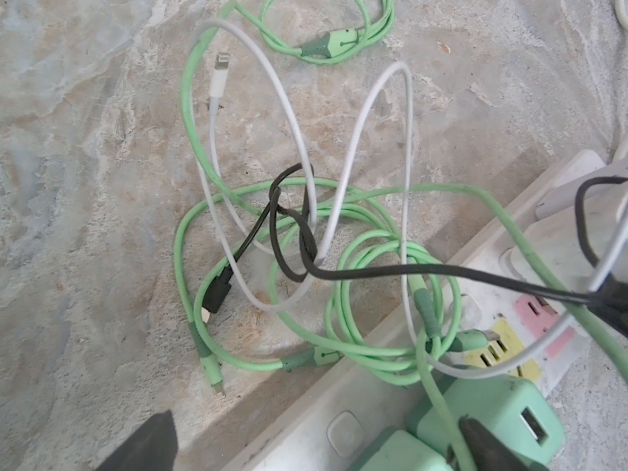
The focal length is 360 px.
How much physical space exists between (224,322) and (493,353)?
14.3 cm

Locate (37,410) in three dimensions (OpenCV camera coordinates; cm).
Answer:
(-13.0, 7.6, 16.9)

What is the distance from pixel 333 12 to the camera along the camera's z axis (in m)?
0.250

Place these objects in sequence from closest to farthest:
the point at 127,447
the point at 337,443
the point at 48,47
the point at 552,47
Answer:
the point at 127,447, the point at 337,443, the point at 48,47, the point at 552,47

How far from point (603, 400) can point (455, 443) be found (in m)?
0.207

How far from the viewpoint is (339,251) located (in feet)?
0.704

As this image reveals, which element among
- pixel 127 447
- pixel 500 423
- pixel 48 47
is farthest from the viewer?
pixel 48 47

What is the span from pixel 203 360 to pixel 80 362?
0.059 meters

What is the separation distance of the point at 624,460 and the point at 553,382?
0.291ft

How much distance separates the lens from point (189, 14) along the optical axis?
0.227m

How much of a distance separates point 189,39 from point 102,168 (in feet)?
0.307

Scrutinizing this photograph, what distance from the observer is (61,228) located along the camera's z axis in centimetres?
18.6

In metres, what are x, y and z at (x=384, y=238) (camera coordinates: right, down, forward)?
(0.043, 0.002, 0.220)

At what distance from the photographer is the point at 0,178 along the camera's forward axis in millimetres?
185

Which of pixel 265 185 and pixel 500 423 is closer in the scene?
pixel 500 423

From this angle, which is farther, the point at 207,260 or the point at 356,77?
the point at 356,77

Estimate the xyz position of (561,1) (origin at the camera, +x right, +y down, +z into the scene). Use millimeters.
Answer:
(212, -188, 301)

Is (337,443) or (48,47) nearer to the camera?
(337,443)

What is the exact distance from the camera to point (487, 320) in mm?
191

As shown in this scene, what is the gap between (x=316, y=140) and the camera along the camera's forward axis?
0.743 ft

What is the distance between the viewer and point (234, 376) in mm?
189

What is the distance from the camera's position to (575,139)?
271mm

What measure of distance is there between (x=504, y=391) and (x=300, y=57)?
0.208 m
